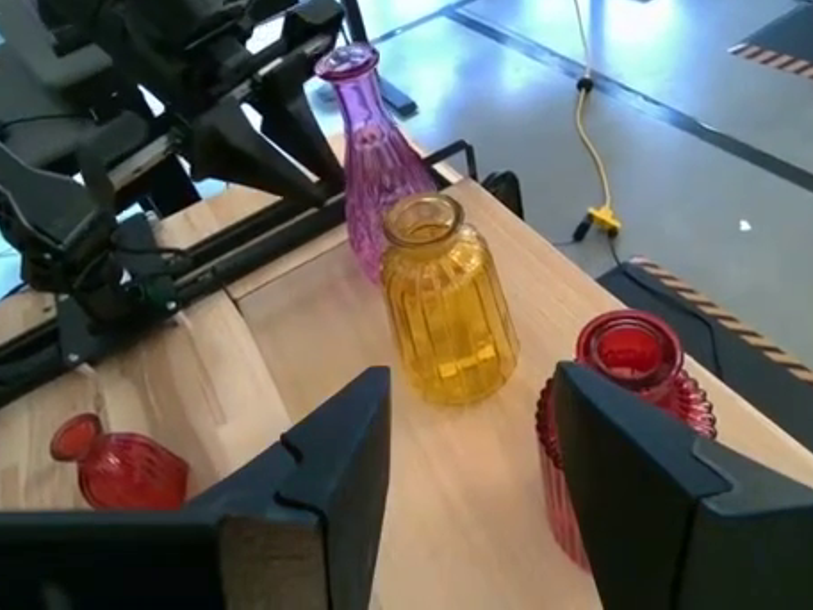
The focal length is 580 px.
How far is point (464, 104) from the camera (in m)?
2.429
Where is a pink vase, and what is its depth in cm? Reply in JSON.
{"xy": [385, 172], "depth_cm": 34.8}
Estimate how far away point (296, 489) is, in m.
0.062
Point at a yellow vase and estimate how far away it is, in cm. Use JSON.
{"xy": [450, 316], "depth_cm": 27.1}
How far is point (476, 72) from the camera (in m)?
2.591
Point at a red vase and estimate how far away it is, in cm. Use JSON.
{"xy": [132, 473], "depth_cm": 42.8}
